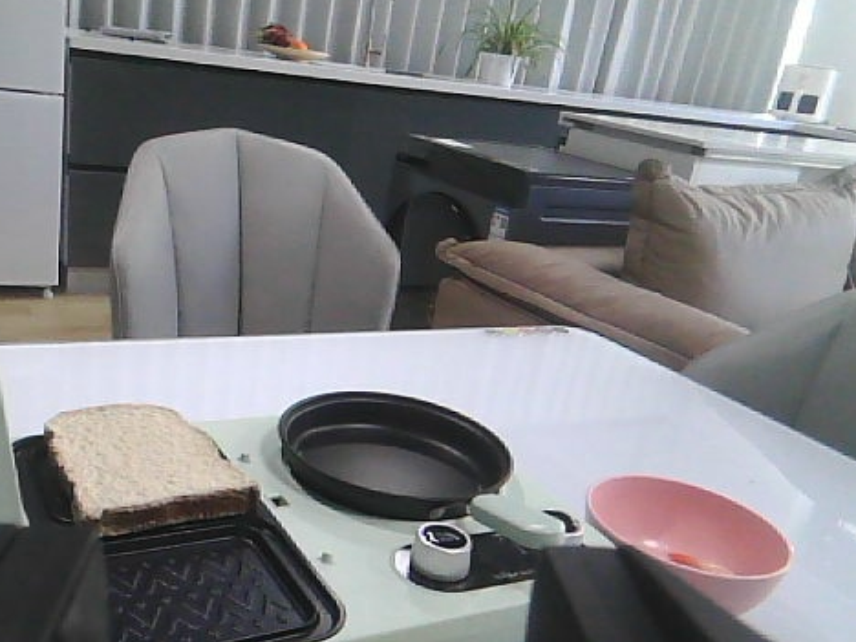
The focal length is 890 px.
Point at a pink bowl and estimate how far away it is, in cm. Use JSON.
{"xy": [688, 535], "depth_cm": 67.0}
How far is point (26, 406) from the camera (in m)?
0.78
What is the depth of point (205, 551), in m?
0.51
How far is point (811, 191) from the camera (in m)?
2.34
